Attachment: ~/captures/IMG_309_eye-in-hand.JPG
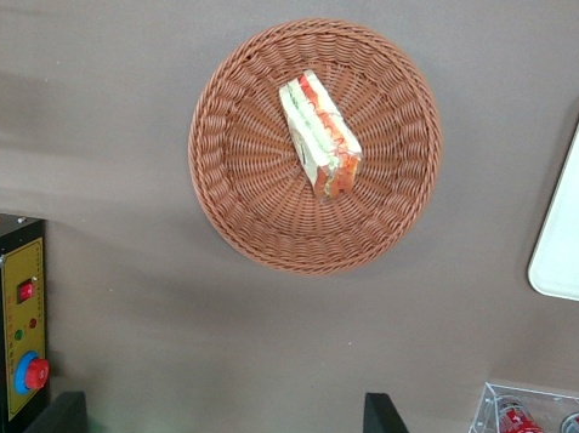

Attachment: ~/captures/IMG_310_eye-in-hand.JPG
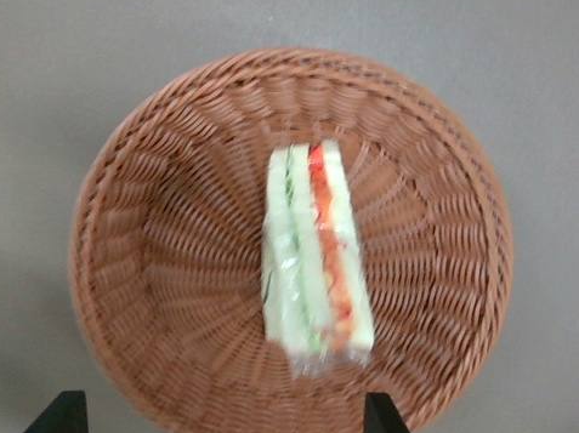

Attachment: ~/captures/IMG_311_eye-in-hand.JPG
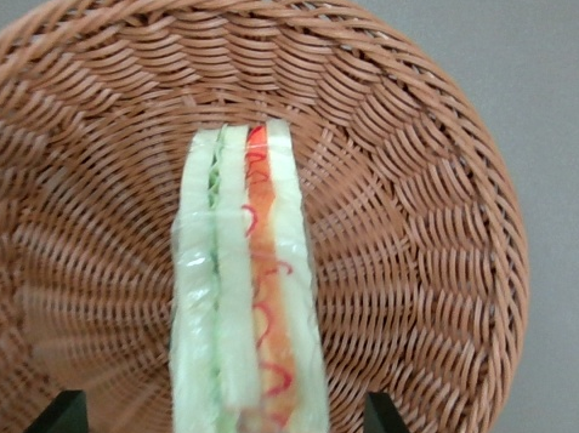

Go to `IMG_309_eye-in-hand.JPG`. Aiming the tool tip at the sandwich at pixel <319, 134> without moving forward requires seven centimetres to the right and twelve centimetres up.
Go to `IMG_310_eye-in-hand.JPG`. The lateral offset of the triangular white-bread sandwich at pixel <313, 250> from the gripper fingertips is four centimetres to the right.
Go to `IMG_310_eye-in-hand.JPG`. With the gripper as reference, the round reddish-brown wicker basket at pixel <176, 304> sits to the left.
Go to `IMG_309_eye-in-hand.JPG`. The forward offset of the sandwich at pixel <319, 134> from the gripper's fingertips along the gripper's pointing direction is thirty-five centimetres.
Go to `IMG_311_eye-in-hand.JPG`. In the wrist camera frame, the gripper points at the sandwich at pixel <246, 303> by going up.
